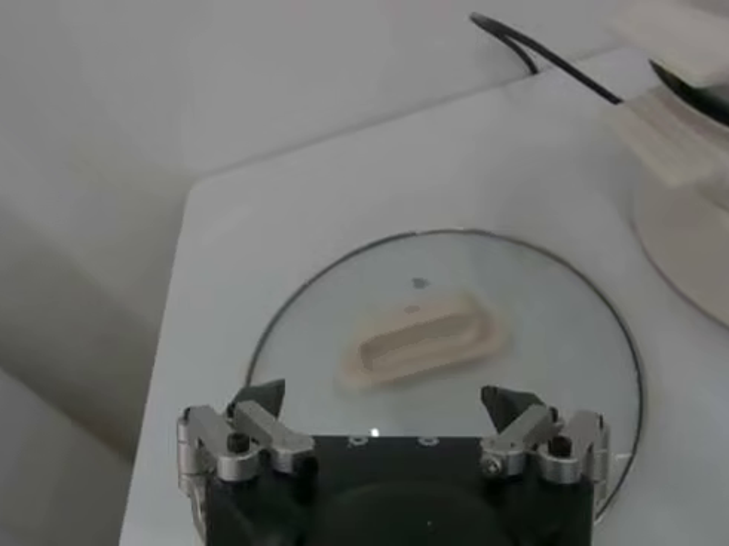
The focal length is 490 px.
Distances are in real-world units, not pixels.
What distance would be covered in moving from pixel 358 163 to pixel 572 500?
0.452 metres

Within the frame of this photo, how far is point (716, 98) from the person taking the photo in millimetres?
247

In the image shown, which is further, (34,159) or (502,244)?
(34,159)

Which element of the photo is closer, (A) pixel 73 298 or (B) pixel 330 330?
(B) pixel 330 330

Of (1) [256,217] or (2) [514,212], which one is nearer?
(2) [514,212]

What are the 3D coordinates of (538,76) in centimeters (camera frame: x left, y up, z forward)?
(-20.4, 23.0, 57.9)

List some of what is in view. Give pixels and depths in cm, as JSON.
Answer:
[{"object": "cream handle", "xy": [417, 341], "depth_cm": 31.9}]

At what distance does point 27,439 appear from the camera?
0.585 meters

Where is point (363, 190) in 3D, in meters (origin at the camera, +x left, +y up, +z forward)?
(0.002, 0.085, 0.510)

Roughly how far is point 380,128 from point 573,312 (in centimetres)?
33.4

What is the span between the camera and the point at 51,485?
1.956 feet

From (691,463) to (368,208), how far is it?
12.94 inches

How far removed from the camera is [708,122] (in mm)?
249

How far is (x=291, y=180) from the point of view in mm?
555

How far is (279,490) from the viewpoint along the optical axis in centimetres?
13.9

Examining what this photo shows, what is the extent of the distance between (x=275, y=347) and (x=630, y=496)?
26.1 cm

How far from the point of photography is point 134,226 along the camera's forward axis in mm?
616

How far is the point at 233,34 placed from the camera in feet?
1.632
